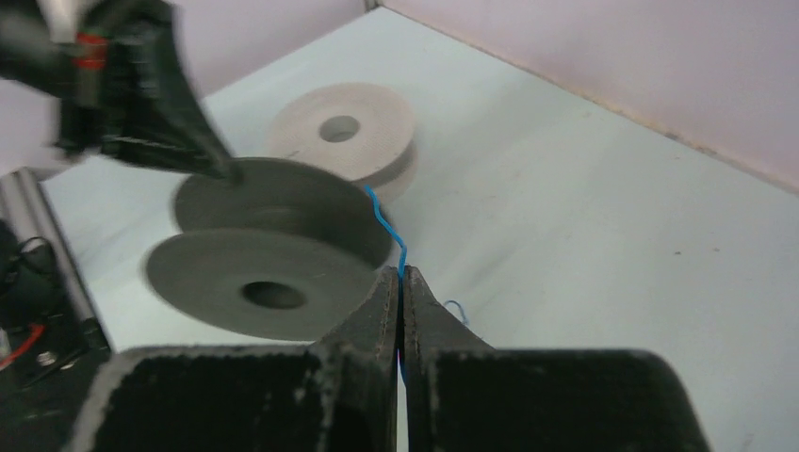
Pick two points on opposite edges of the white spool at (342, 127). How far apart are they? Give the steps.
True size: about 19.5 cm
Edge pixels: (288, 105), (416, 158)
Size in the image = sqrt((416 - 288)^2 + (158 - 105)^2) = 139 px
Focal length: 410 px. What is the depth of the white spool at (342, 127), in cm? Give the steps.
Depth = focal length * true size / size in the image = 410 * 19.5 / 139 = 57.5 cm
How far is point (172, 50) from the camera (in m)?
0.243
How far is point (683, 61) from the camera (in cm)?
51.5
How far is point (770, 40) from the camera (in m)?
0.440
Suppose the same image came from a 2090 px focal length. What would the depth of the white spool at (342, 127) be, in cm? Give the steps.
Depth = focal length * true size / size in the image = 2090 * 19.5 / 139 = 293.2 cm
